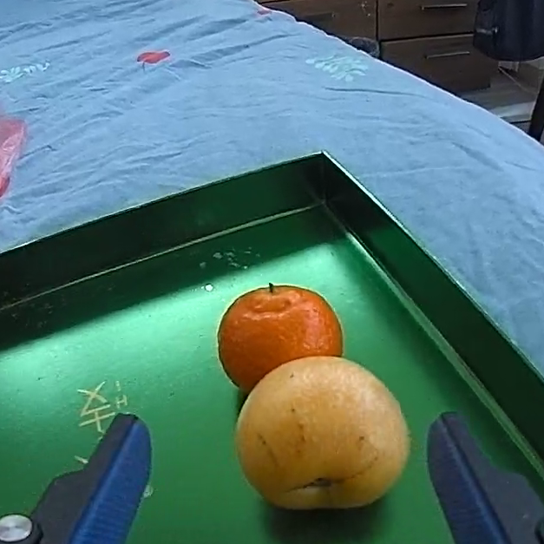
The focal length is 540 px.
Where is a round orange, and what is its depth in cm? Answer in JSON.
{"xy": [277, 324], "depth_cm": 18.3}
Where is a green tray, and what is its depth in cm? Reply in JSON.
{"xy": [11, 357], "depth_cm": 23.3}
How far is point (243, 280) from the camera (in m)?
0.260
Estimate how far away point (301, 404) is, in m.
0.145
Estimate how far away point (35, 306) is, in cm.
25.7
